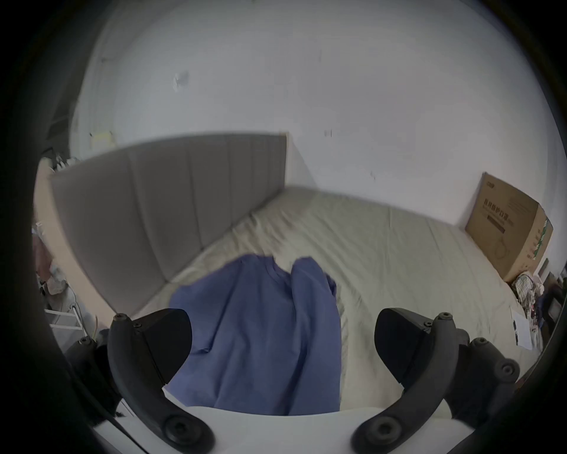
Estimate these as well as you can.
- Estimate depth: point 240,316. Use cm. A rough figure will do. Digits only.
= 30
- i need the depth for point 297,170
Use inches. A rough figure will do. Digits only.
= 44
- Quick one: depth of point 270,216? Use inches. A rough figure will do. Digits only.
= 28
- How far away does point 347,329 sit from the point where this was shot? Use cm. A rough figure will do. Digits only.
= 30
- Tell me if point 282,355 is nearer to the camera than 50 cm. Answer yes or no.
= Yes.
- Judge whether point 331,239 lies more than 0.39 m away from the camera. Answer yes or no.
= Yes.
